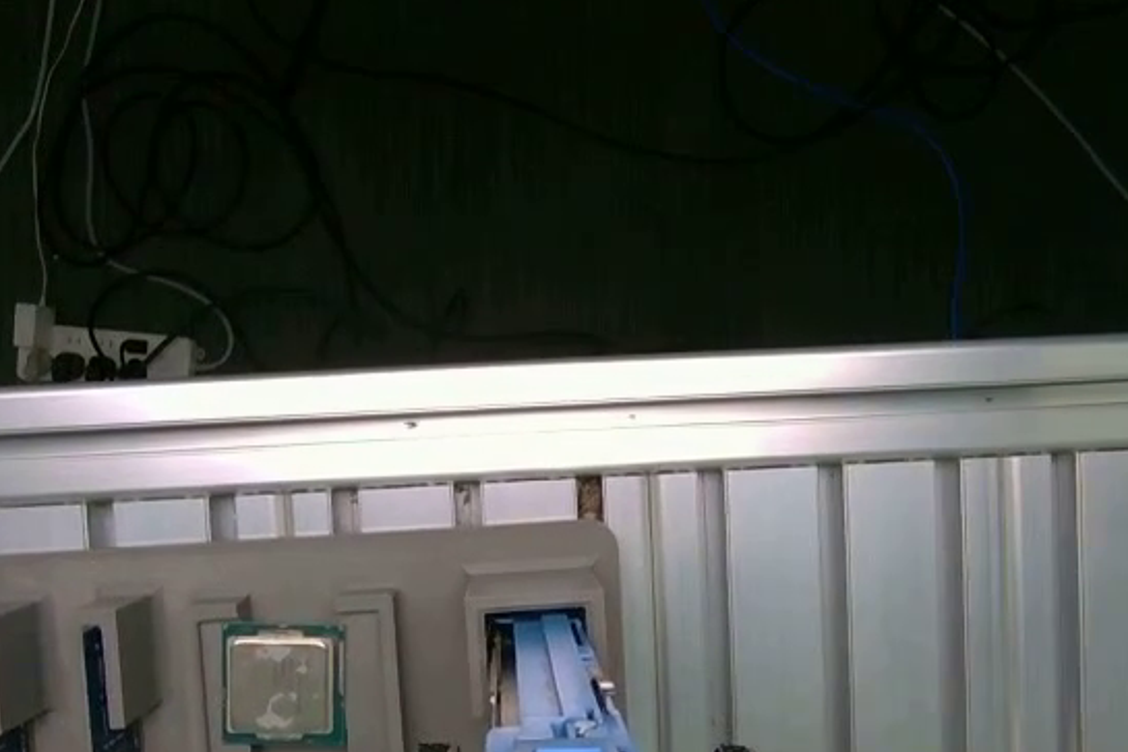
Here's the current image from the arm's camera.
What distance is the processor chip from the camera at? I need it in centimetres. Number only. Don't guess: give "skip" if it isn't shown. 24.7
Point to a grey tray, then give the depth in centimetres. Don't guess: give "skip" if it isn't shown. (503, 554), 26.1 centimetres
